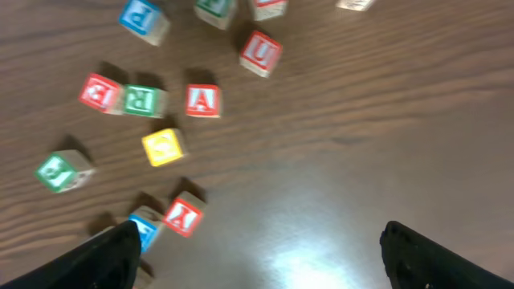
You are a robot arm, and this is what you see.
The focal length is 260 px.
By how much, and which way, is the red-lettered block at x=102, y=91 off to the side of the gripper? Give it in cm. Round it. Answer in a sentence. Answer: Laterally, the red-lettered block at x=102, y=91 lies away from the gripper tips by 15 centimeters to the left.
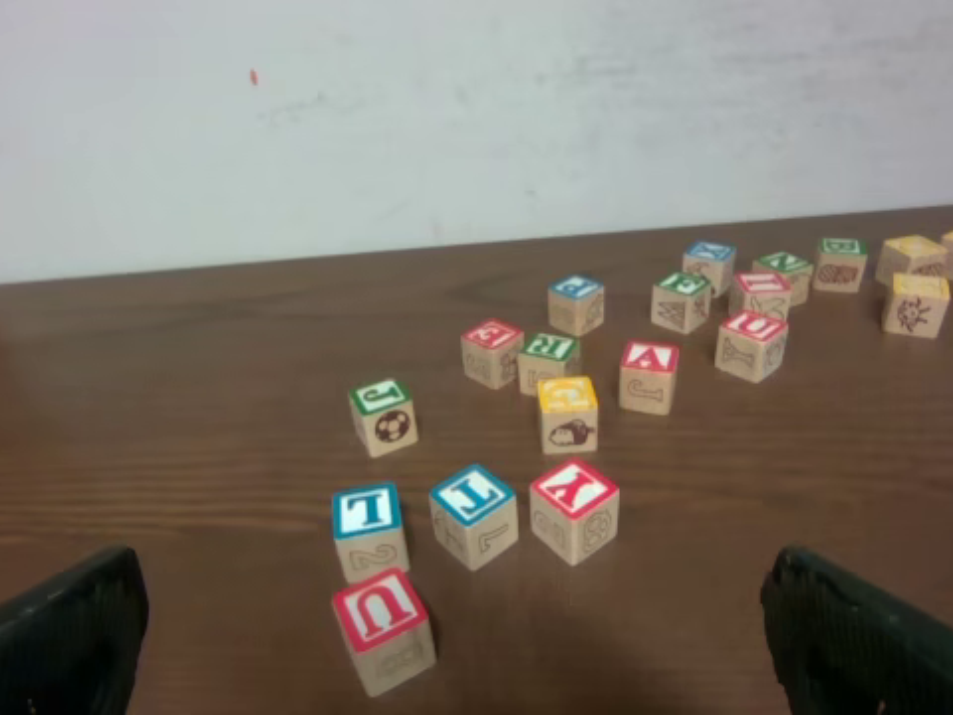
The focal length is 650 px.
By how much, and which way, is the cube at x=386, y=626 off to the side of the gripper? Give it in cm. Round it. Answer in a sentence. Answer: Laterally, the cube at x=386, y=626 lies away from the gripper tips by 2 centimeters to the left.
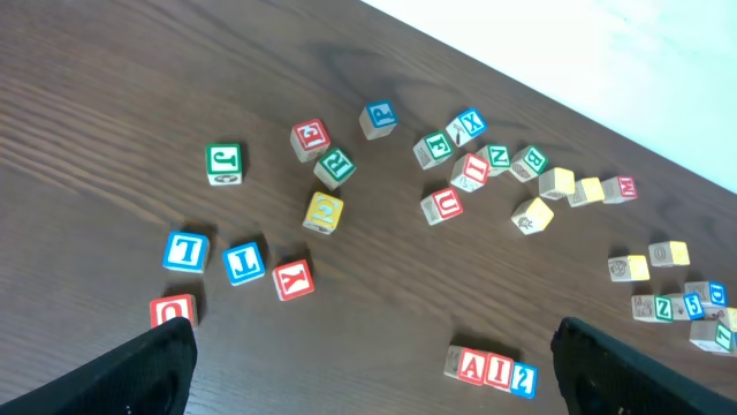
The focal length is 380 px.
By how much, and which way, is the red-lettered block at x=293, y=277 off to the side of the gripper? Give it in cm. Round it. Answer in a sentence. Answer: Laterally, the red-lettered block at x=293, y=277 lies away from the gripper tips by 7 centimeters to the left.
